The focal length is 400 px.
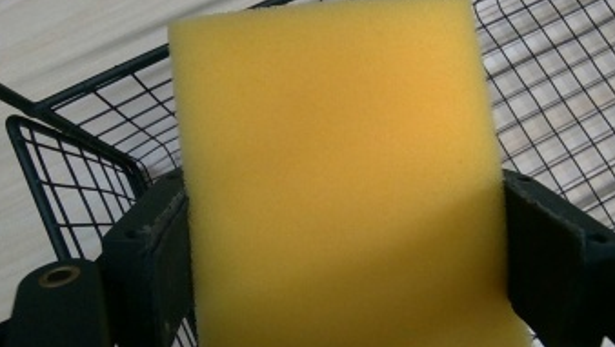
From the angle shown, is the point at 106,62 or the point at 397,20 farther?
the point at 106,62

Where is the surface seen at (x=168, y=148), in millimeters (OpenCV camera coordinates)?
(-66, -12, 186)

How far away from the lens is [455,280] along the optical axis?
0.255 feet

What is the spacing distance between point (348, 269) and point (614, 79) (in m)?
0.203

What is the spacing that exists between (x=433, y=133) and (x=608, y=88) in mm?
179

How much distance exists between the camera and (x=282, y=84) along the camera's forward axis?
0.244 feet

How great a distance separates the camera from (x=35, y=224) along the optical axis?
18.1 centimetres

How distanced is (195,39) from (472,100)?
2.17 inches

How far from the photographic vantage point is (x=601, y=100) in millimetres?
195

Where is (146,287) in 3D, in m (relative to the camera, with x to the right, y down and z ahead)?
(-0.026, 0.019, 0.065)

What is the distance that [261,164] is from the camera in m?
0.074

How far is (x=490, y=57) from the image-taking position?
0.649 ft

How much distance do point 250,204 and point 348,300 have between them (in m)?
0.026

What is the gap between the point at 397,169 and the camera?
7.5 cm

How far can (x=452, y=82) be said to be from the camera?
77mm

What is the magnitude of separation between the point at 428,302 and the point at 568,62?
183mm

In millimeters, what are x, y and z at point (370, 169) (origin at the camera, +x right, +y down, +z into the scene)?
(12, -1, 75)

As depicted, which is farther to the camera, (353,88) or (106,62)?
(106,62)

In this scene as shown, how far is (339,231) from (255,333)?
25 mm

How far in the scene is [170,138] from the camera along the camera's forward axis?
0.614ft
